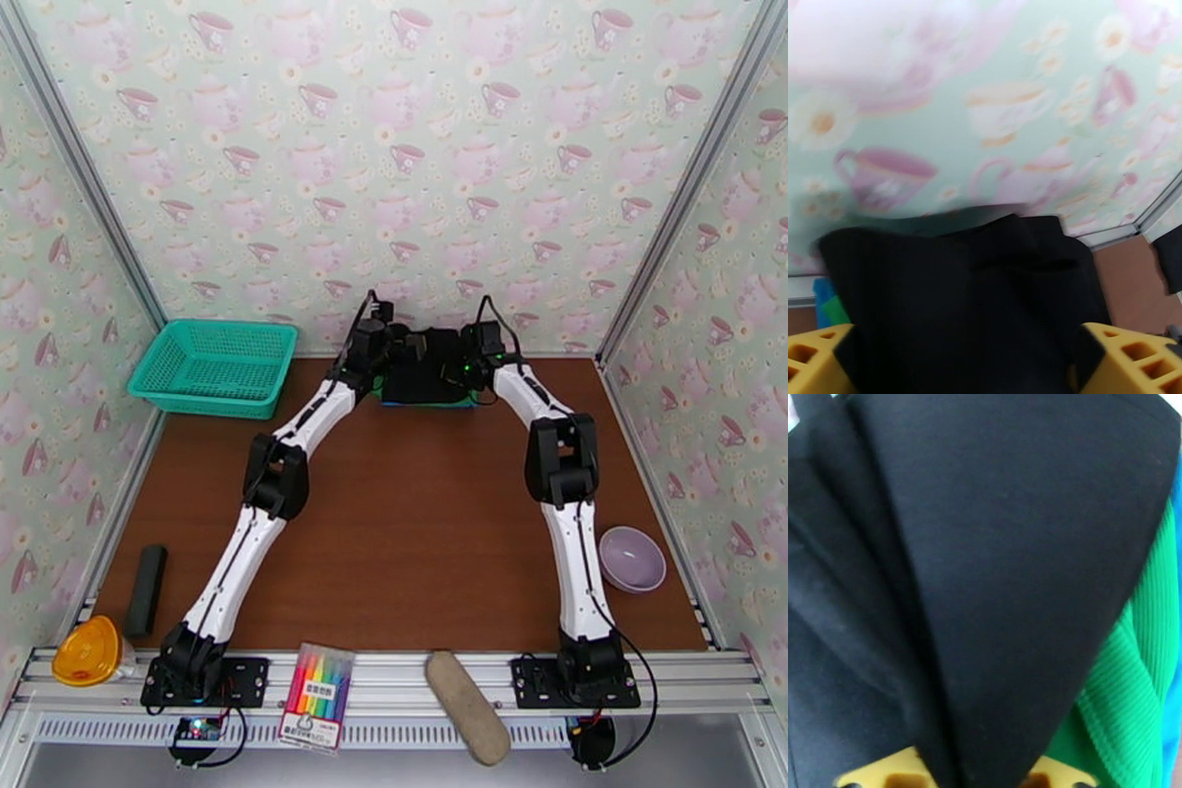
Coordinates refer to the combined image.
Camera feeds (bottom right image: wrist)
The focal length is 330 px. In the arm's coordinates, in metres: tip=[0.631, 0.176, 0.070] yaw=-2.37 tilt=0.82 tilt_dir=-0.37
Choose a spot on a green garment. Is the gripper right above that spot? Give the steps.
Green garment: at (1120, 684)
Spot straight below the gripper: (980, 739)
Gap right in the image ≈ 0.042 m
Gap up in the image ≈ 0.015 m
Image right, in the arm's axes = (cos(yaw), sin(yaw)) = (cos(-2.37), sin(-2.37)) = (-0.717, -0.697)
Image up, in the arm's axes = (-sin(yaw), cos(yaw)) = (0.697, -0.717)
Move = gap right × image right + gap up × image up = 0.042 × (-0.717, -0.697) + 0.015 × (0.697, -0.717) = (-0.020, -0.040) m
Target = tip + move = (0.631, 0.176) + (-0.020, -0.040) = (0.611, 0.136) m
Length of the move = √((-0.020)² + (-0.040)²) = 0.045 m
Lined up (within 0.02 m)? 0.045 ≥ 0.02, so no
